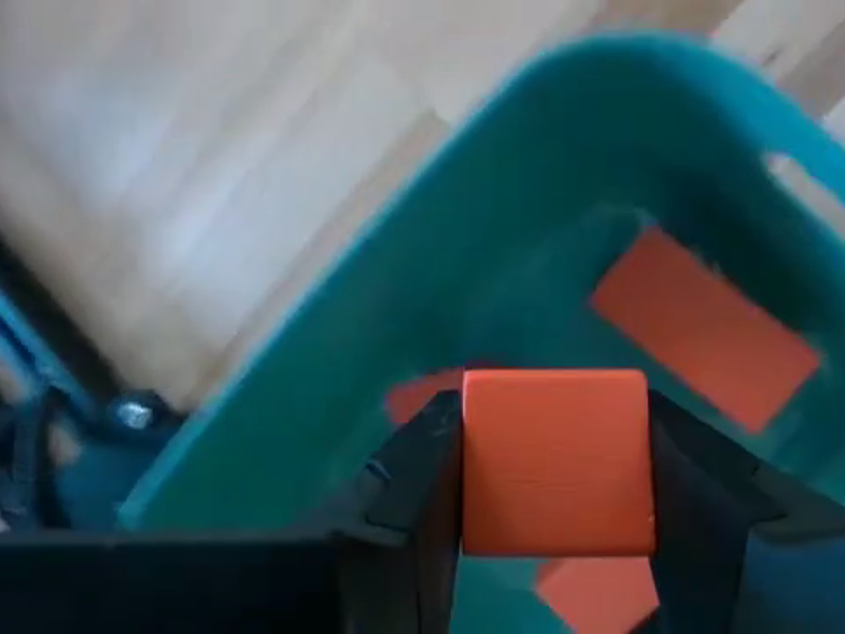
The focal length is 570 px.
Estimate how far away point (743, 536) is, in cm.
6.1
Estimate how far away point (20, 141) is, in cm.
24.7
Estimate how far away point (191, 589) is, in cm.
3.5
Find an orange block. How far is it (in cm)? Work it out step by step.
Pixel: (710, 335)
Endpoints: (617, 262), (789, 397)
Span in the image = sqrt((789 - 617)^2 + (397 - 262)^2) = 219 px
Physical span ≈ 6.0 cm
Depth = focal length * physical span / span in the image = 570 * 6.0 / 219 = 15.6 cm
